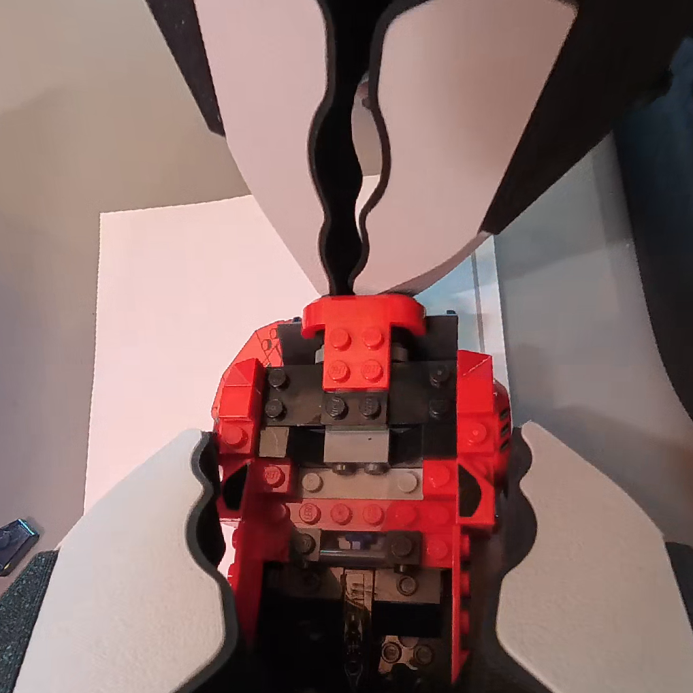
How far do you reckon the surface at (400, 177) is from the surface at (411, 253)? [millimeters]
18 millimeters
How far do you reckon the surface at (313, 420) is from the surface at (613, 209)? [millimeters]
109 millimeters
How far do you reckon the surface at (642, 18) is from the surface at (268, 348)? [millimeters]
104 millimeters
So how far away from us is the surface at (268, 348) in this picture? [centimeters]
15.4 centimeters
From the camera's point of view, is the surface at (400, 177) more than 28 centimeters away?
no
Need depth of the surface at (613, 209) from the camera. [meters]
0.170 meters
